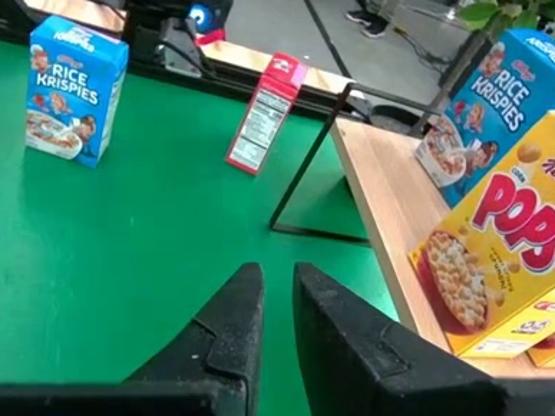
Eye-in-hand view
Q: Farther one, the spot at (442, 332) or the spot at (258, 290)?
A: The spot at (442, 332)
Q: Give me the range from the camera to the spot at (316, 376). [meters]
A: 0.085 m
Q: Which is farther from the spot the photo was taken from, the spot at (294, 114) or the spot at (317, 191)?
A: The spot at (294, 114)
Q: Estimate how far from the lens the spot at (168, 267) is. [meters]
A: 0.414 m
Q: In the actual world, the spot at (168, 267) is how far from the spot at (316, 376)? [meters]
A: 0.345 m
